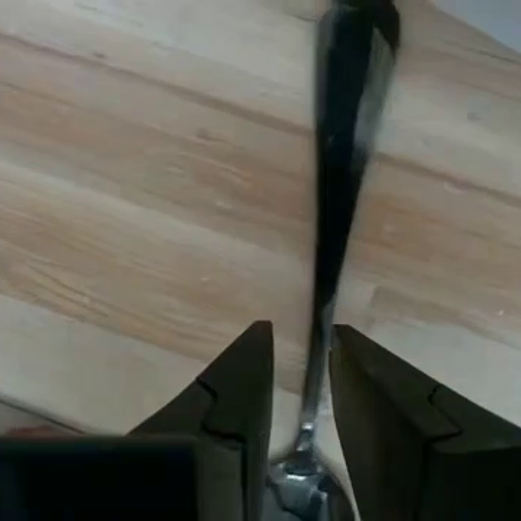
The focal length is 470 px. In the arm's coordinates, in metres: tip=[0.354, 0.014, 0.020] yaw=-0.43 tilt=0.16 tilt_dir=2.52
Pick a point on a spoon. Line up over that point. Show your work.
Spoon: pixel (335, 217)
Spot straight below the gripper: (311, 294)
Offset right in the image ≈ 0.006 m
Offset up in the image ≈ 0.024 m
Image right, in the arm's axes = (cos(yaw), sin(yaw)) = (cos(-0.43), sin(-0.43)) = (0.909, -0.417)
Image up, in the arm's axes = (-sin(yaw), cos(yaw)) = (0.417, 0.909)
Move = offset right × image right + offset up × image up = 0.006 × (0.909, -0.417) + 0.024 × (0.417, 0.909) = (0.015, 0.019) m
New position = tip + move = (0.354, 0.014) + (0.015, 0.019) = (0.369, 0.033) m
Distance to move = √(0.015² + 0.019²) = 0.024 m
Lined up before moving (within 0.02 m)? 0.024 ≥ 0.02, so no
